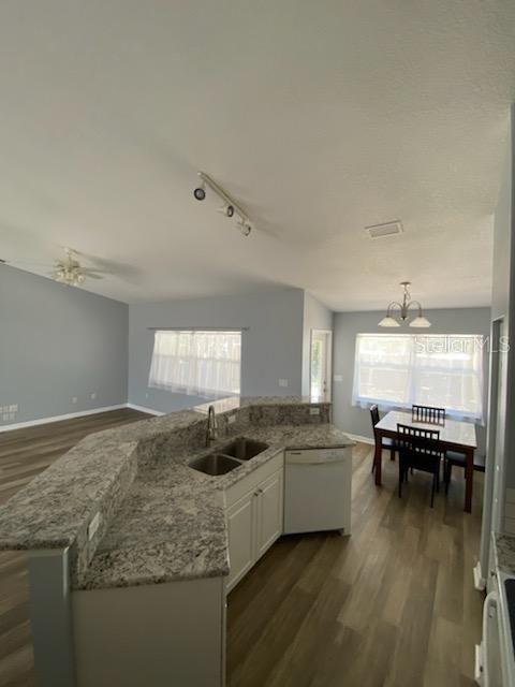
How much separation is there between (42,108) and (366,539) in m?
3.94

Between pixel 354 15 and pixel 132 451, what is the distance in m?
2.20

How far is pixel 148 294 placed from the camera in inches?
231

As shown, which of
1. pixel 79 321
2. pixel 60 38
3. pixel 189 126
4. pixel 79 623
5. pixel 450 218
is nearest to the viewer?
pixel 79 623

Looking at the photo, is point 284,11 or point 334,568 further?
point 334,568

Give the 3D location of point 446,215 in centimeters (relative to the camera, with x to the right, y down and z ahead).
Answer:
(137, -93, 205)

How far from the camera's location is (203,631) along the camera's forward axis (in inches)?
42.9

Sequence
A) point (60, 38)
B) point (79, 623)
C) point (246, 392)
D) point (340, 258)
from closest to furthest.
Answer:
point (79, 623) < point (60, 38) < point (340, 258) < point (246, 392)

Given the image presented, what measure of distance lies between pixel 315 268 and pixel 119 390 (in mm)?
5820

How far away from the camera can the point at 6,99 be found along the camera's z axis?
162 centimetres

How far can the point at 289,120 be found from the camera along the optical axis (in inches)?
58.1

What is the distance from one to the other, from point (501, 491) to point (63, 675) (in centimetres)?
194

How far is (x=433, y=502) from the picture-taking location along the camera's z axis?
3.18 meters

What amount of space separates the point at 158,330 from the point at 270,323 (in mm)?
3018

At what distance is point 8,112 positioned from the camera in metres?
1.72

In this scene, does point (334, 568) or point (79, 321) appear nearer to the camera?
point (334, 568)

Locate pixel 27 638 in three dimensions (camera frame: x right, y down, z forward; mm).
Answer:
(-1306, 1671, 1609)

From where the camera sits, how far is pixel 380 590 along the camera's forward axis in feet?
6.56

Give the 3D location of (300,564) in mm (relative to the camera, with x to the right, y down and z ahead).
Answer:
(339, 1720, 2213)

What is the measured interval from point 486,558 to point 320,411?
5.24ft

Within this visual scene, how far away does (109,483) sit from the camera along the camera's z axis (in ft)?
4.07

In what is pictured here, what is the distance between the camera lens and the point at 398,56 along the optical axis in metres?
1.11

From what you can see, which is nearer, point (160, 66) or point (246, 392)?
point (160, 66)
